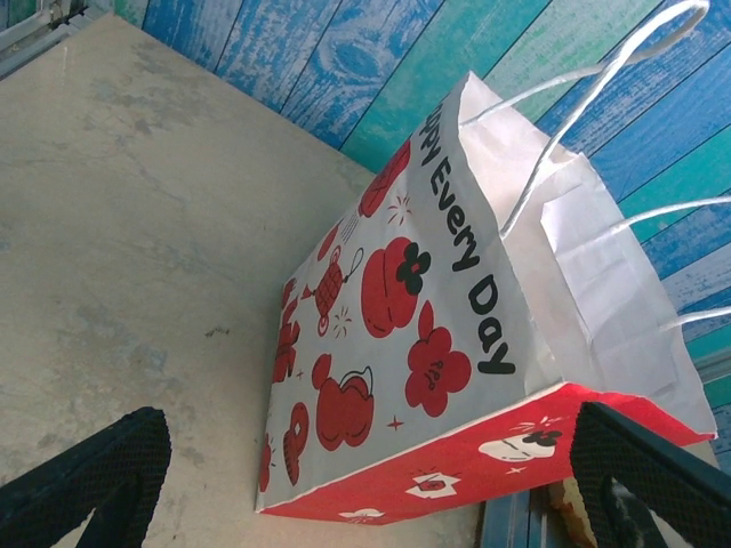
<question>Up-down offset from the TCP line to the handle located at (625,56), per the wrist camera?
(A) 7.1 cm up
(B) 7.1 cm down</question>
<answer>(A) 7.1 cm up</answer>
<question>Estimate how far the bag located at (448,339) sits to the left or right of the gripper tips.
(A) 3.4 cm left
(B) 3.4 cm right</question>
<answer>(B) 3.4 cm right</answer>
<question>What is the remaining forward travel for the fingers to reach the bag located at (448,339)?
(A) 4.3 cm
(B) 9.2 cm</question>
<answer>(B) 9.2 cm</answer>
<question>Camera-to-handle located at (625,56) range?
(A) 13.9 cm
(B) 82.5 cm
(C) 25.1 cm
(D) 45.5 cm</question>
<answer>(A) 13.9 cm</answer>
<question>what sideways move puts the gripper in line with the handle located at (625,56)?
(A) 8.0 cm right
(B) 8.0 cm left</question>
<answer>(A) 8.0 cm right</answer>
